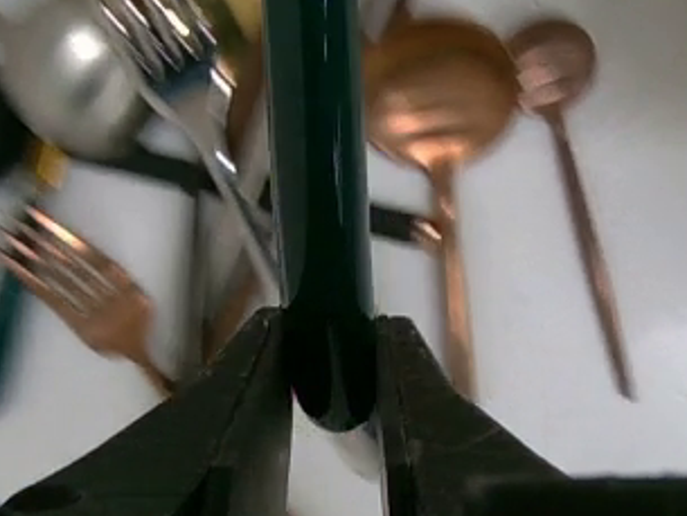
The distance from the camera to the spot at (161, 359) is 29.8 centimeters.
From the copper fork near (77, 287) to the dark green utensil handle near (314, 111) it is 19.4 centimeters.
Of the dark green utensil handle near (314, 111) and the silver fork near (145, 21), the one with the larger depth is the silver fork.
